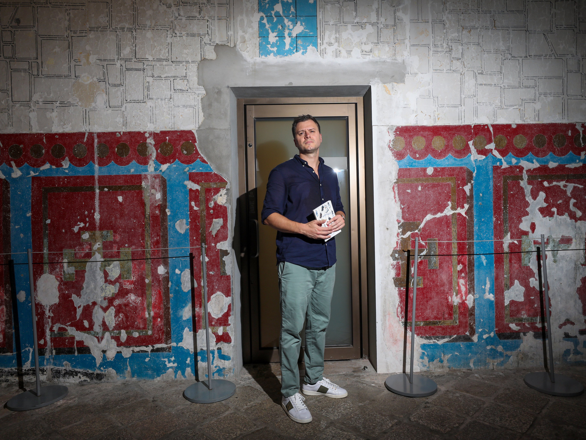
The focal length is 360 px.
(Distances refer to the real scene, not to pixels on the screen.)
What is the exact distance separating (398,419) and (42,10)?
146 inches

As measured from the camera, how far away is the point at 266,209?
89.2 inches

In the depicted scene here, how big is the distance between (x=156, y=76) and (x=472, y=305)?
2.93m

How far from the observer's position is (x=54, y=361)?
109 inches

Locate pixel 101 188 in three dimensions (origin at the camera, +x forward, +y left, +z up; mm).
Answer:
(2737, 1407, 231)

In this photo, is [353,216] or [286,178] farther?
[353,216]

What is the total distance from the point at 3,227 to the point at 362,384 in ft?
9.37

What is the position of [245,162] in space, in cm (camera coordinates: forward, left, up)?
(294, 38, 46)

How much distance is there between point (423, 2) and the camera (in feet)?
8.83

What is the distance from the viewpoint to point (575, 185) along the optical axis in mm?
2715

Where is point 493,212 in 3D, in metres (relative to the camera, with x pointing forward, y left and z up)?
(2.73, -1.53, 0.06)

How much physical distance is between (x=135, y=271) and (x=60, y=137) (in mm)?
1129

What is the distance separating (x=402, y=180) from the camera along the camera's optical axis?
2.72 metres

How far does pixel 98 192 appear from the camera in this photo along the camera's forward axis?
2736 millimetres

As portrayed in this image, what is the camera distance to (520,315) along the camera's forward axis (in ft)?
9.01

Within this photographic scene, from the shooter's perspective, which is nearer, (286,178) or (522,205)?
(286,178)

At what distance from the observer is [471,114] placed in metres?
2.71

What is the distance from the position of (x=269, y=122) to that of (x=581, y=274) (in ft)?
8.91

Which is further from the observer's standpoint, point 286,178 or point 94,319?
point 94,319

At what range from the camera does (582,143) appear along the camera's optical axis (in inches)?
107

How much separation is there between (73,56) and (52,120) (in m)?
0.49
